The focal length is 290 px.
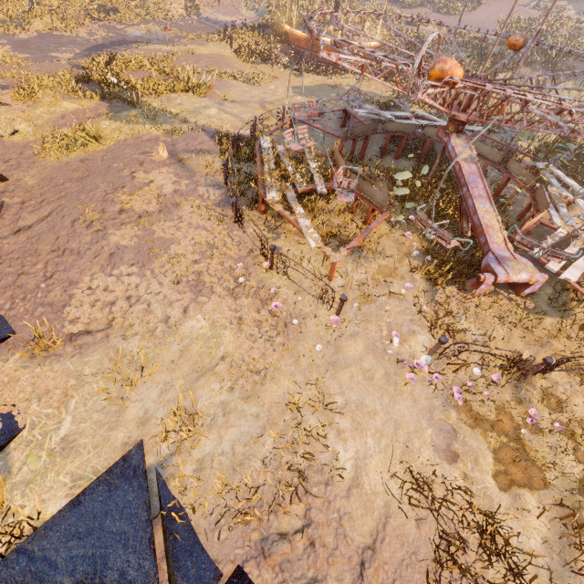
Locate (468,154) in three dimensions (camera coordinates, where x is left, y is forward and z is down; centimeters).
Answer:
(-521, 861, -405)

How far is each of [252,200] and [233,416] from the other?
20.5 ft

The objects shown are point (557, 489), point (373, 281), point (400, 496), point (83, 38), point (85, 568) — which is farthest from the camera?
point (83, 38)

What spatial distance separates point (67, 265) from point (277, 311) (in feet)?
16.6

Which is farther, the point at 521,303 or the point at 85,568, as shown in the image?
the point at 521,303

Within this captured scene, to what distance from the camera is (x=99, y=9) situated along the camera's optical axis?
982 inches

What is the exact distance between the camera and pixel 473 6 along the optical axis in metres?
36.4

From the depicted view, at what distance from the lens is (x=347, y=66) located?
6555 mm

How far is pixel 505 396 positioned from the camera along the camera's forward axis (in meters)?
5.62

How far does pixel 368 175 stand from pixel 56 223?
9.85 metres

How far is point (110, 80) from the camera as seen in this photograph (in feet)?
44.1

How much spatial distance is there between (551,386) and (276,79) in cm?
1998

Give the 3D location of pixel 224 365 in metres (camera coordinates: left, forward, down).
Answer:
(1.24, 5.38, 1.35)

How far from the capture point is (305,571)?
3855 mm

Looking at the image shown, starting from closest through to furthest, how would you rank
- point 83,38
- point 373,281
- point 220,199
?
point 373,281 < point 220,199 < point 83,38

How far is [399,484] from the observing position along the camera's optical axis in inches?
177

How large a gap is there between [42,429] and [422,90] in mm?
8443

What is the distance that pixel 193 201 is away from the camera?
27.8 feet

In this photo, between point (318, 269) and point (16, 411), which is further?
point (318, 269)

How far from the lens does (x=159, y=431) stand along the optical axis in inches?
190

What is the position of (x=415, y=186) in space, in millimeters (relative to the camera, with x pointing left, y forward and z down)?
(-4539, 10719, -3869)

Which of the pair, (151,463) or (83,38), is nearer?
(151,463)

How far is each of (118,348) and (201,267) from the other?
2.36 metres
